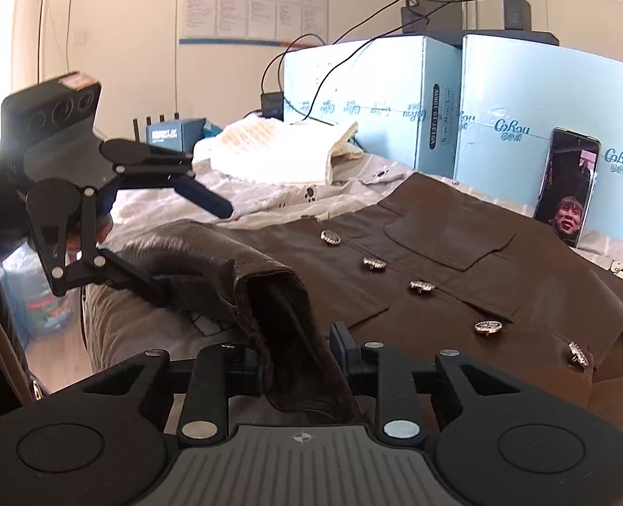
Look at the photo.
**Question:** Is the white knit garment at [283, 149] farther from the camera than the brown jacket at [449, 264]?
(A) Yes (B) No
**Answer:** A

**Question:** Is the phone at [568, 186] farther from the camera than the spot at pixel [301, 43]?
(A) No (B) Yes
**Answer:** A

**Question:** Is the spot at pixel [565, 82] farther from the camera than the spot at pixel [474, 105]?
(A) No (B) Yes
**Answer:** A

**Question:** Is the spot at pixel [205, 113] farther from the camera than the spot at pixel [505, 273]?
(A) No (B) Yes
**Answer:** B

**Question:** Is the spot at pixel [163, 33] farther from the camera than the spot at pixel [577, 271]?
(A) No (B) Yes
**Answer:** B

